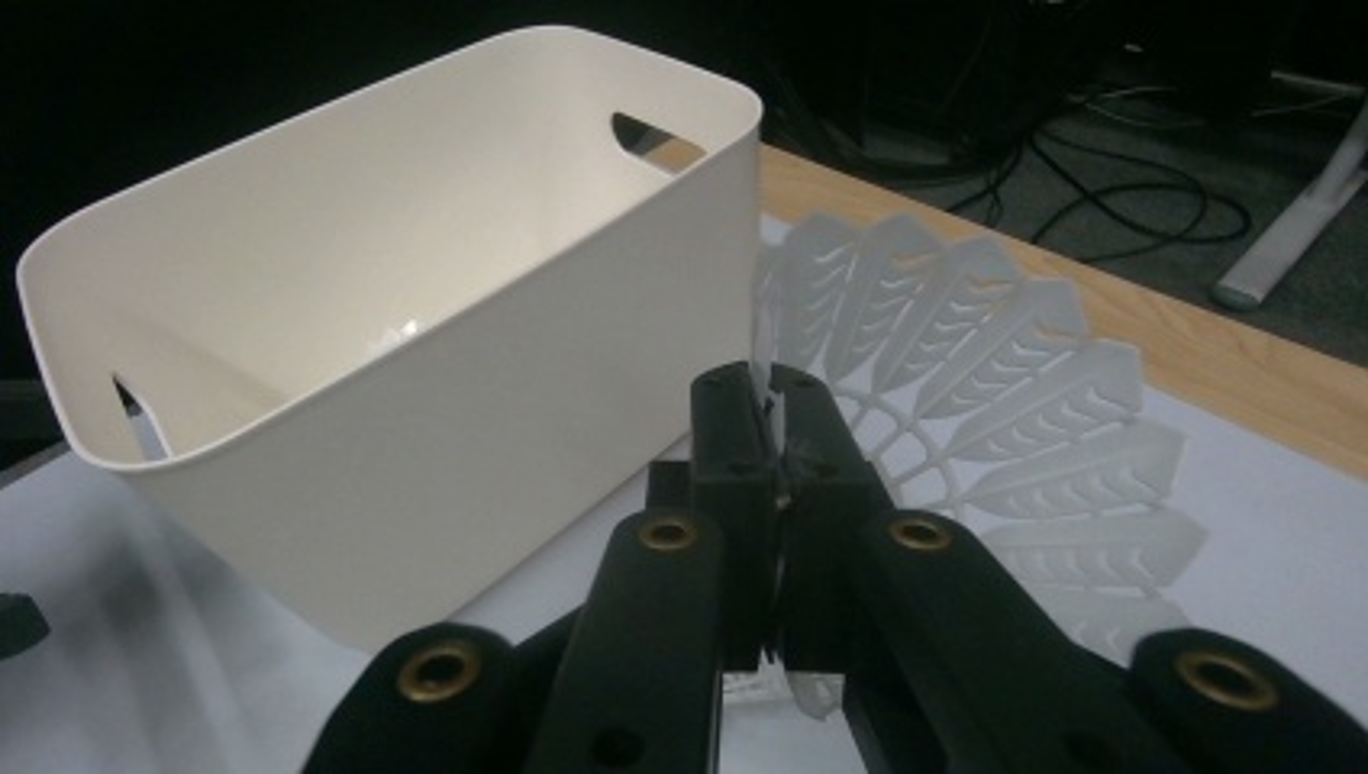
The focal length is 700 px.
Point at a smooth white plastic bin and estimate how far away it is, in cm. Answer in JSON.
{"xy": [404, 307], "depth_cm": 39.8}
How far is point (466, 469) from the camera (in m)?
0.249
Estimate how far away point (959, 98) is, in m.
1.429
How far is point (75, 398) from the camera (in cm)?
21.2
